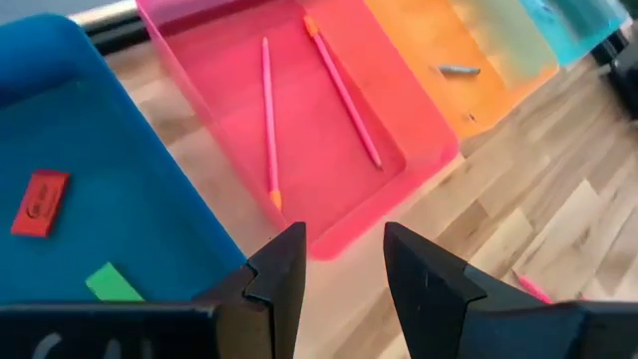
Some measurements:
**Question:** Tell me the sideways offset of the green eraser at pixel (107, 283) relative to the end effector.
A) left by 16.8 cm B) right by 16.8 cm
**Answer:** A

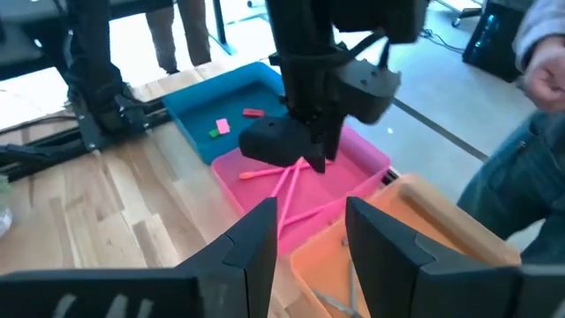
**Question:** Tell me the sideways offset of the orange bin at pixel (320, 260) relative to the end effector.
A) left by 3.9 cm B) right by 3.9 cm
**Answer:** B

